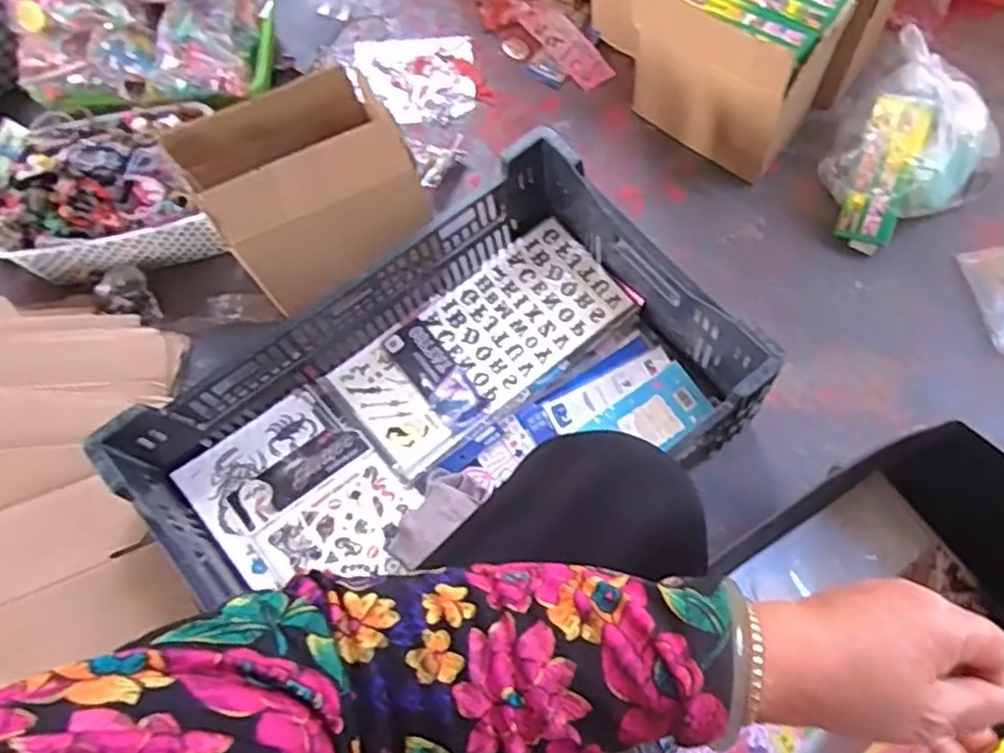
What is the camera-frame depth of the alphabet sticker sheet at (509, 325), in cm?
87.0
